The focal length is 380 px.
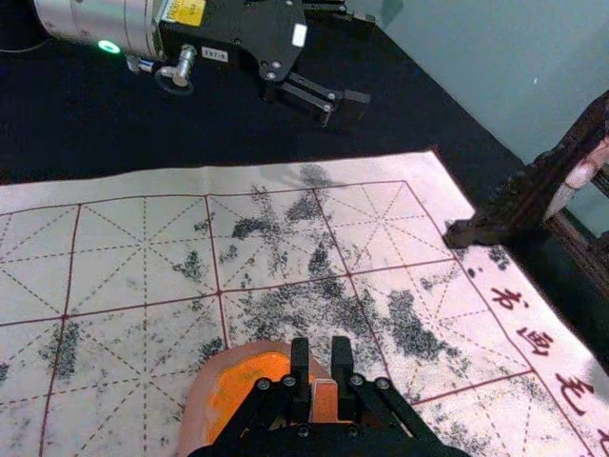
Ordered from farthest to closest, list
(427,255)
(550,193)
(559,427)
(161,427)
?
(427,255), (550,193), (559,427), (161,427)

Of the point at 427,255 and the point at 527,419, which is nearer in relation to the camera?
the point at 527,419

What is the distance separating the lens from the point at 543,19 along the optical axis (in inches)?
15.10

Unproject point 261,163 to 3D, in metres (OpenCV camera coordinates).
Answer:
(-0.040, -0.064, 0.364)

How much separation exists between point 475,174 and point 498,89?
13.0 centimetres

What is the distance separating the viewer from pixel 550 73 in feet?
1.256

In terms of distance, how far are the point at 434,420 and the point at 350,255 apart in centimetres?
12.8

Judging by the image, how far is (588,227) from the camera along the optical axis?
1.173ft

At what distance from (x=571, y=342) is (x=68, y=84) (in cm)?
53.5

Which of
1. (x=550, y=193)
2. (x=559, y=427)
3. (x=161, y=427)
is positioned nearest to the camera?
(x=161, y=427)

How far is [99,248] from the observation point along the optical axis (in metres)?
0.275

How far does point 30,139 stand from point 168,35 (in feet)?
0.640

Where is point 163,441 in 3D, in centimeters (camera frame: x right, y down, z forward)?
(-7.5, 11.4, 19.9)

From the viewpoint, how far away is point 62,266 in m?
0.262

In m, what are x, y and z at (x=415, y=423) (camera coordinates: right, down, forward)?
(0.038, 0.065, 0.124)

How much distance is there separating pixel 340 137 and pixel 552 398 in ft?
0.970

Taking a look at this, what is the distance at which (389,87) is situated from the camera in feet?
1.661

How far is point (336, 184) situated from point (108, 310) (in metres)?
0.219

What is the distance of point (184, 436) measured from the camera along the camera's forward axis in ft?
0.627

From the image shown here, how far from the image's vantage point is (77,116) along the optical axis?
0.375 m

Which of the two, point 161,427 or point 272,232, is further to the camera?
point 272,232

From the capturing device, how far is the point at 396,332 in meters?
0.259
